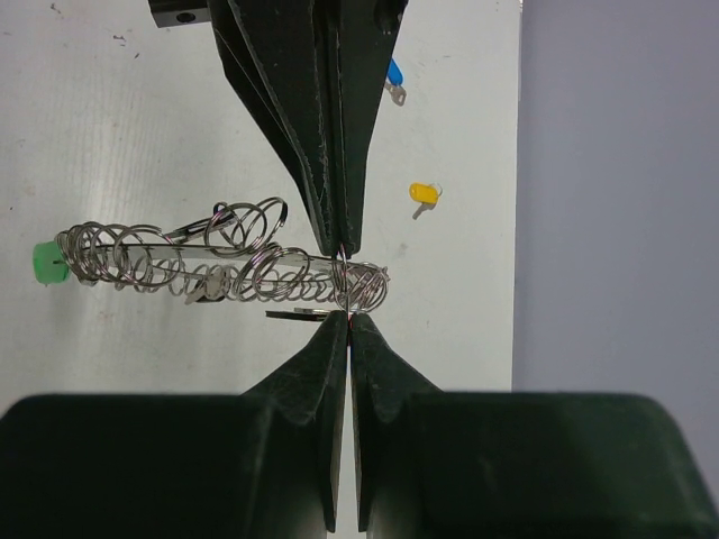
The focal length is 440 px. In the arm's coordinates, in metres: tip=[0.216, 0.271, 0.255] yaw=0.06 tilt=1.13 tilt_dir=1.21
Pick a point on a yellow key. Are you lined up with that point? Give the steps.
Yellow key: at (422, 193)
Spot straight below the gripper: (135, 315)
Gap right in the picture ≈ 0.337 m
Gap up in the picture ≈ 0.157 m
Picture right, in the arm's axes = (cos(yaw), sin(yaw)) = (cos(0.06), sin(0.06)) = (0.998, 0.060)
Picture up, in the arm's axes = (-sin(yaw), cos(yaw)) = (-0.060, 0.998)
Move = gap right × picture right + gap up × picture up = 0.337 × (0.998, 0.060) + 0.157 × (-0.060, 0.998) = (0.327, 0.177) m
Target = tip + move = (0.216, 0.271) + (0.327, 0.177) = (0.543, 0.448) m
Length of the move = √(0.327² + 0.177²) = 0.372 m
Lined up (within 0.02 m)? 0.372 ≥ 0.02, so no
